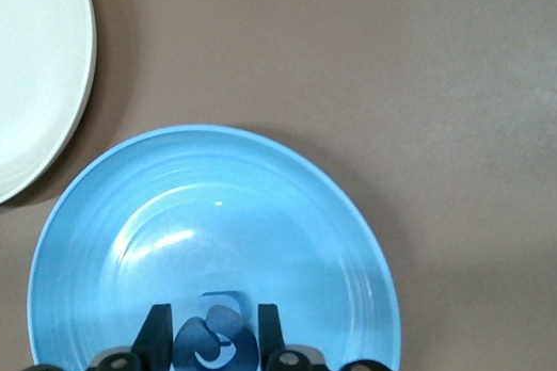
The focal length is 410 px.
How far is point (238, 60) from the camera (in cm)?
23.3
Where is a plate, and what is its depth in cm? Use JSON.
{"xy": [197, 218], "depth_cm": 23.0}
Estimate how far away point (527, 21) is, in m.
0.196
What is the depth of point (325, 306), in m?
0.209
